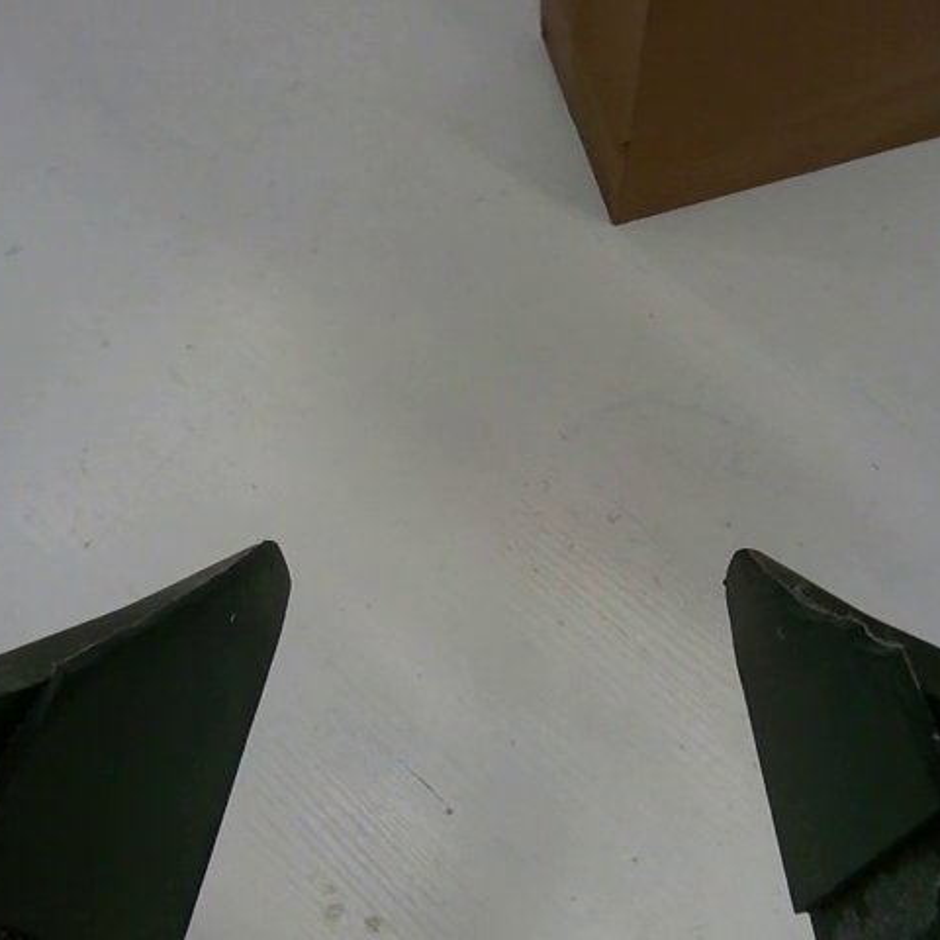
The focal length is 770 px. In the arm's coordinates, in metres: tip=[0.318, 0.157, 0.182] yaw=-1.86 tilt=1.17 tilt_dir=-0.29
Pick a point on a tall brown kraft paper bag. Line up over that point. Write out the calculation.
Tall brown kraft paper bag: pixel (700, 98)
Where the gripper would land: (519, 636)
Error right in the image ≈ 0.066 m
Error up in the image ≈ 0.189 m
Image right, in the arm's axes = (cos(yaw), sin(yaw)) = (cos(-1.86), sin(-1.86)) = (-0.285, -0.958)
Image up, in the arm's axes = (-sin(yaw), cos(yaw)) = (0.958, -0.285)
Move = error right × image right + error up × image up = 0.066 × (-0.285, -0.958) + 0.189 × (0.958, -0.285) = (0.162, -0.117) m
Goal = tip + move = (0.318, 0.157) + (0.162, -0.117) = (0.480, 0.040) m
Distance to move = √(0.162² + (-0.117)²) = 0.200 m
Lined up to begin with (within 0.02 m)? 0.200 ≥ 0.02, so no
